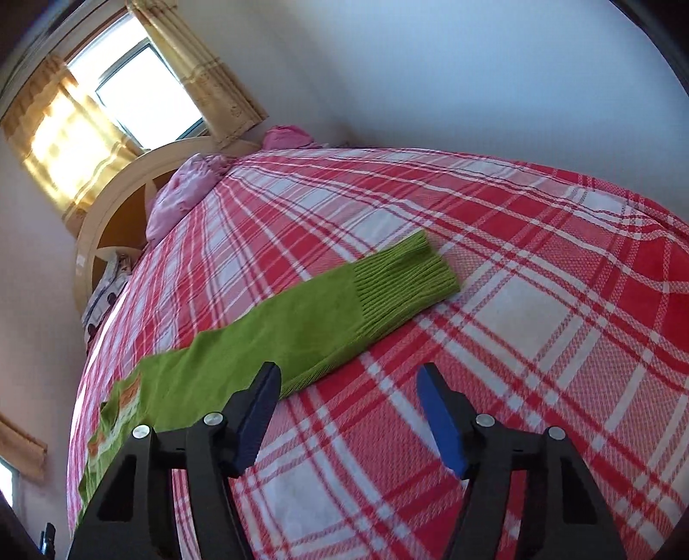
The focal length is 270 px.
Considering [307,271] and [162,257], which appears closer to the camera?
[307,271]

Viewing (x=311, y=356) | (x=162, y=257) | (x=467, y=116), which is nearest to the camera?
(x=311, y=356)

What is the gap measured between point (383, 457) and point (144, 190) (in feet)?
6.228

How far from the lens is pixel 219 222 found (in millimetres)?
616

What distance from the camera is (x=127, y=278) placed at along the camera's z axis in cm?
117.5

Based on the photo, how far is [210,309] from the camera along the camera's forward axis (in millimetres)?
358

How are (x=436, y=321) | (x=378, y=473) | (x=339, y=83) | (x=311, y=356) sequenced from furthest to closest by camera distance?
(x=339, y=83) → (x=311, y=356) → (x=436, y=321) → (x=378, y=473)

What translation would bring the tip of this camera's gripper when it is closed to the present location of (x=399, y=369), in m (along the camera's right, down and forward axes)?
(0.032, 0.010, 0.032)

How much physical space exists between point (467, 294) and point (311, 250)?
19.5 centimetres

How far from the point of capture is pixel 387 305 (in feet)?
0.640

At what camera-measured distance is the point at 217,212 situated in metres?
0.710

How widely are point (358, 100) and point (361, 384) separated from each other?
1.818 m

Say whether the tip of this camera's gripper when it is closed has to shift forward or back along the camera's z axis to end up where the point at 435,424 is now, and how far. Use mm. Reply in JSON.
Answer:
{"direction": "back", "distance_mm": 41}

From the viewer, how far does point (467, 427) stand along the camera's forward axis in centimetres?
7.1

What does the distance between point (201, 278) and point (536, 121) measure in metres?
1.207

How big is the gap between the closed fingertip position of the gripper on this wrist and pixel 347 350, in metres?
0.055

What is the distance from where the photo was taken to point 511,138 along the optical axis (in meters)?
0.819

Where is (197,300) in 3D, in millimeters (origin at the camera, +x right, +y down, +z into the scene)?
(-255, 7, 400)

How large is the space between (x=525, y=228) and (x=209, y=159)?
150.5 cm

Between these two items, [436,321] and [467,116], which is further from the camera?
[467,116]

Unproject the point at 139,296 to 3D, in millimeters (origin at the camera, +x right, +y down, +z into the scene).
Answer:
(-704, 1, 698)

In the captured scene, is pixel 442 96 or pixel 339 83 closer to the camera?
pixel 442 96

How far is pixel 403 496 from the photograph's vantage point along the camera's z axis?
0.352 ft

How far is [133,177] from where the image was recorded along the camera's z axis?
1.151m

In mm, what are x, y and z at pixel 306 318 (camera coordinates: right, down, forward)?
(-35, 19, 227)

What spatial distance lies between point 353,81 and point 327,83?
11.59 inches

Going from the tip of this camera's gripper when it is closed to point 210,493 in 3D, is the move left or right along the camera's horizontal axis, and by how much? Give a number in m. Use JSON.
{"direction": "left", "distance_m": 0.034}
